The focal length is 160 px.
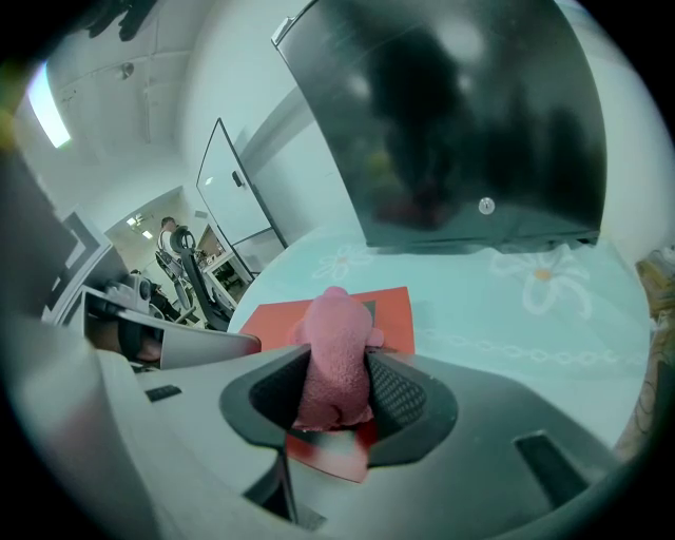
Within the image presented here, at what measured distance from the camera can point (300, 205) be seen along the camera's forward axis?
46.80 inches

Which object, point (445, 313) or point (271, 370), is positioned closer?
point (271, 370)

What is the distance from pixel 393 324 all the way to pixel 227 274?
142.31 inches

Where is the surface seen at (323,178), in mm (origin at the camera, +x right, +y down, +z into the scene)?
(-103, -571, 950)

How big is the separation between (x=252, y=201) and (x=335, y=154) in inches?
39.90

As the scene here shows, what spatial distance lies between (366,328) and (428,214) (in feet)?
0.62

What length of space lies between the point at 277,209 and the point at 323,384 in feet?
4.92

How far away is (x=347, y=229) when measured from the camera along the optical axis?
0.55m

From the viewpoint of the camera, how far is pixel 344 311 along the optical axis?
0.354ft

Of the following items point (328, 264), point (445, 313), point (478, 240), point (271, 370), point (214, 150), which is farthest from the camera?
point (214, 150)

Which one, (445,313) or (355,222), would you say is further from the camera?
(355,222)

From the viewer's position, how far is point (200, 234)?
266.5 cm

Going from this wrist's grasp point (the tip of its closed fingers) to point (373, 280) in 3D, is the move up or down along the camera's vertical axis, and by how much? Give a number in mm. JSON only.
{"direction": "up", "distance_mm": 31}

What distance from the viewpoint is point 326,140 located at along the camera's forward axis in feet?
0.72

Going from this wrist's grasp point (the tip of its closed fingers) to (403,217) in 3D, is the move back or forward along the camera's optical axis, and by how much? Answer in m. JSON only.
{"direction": "forward", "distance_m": 0.124}

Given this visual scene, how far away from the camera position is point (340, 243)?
0.47 metres

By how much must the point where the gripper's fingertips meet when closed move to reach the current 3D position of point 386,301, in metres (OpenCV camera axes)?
(0.057, -0.017, 0.054)

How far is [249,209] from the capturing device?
1.07m

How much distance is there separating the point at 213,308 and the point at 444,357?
4.130ft

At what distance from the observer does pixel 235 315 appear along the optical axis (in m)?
0.35

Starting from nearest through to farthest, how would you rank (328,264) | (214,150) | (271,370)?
(271,370), (328,264), (214,150)

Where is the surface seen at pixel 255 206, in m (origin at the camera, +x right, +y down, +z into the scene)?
(-0.588, -0.427, 1.006)

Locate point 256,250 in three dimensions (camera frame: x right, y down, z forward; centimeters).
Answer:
(-116.8, -23.0, 209.8)

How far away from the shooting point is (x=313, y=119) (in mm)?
723

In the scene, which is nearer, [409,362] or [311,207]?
[409,362]

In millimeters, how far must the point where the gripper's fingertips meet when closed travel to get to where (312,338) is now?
13

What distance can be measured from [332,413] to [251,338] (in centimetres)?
8.2
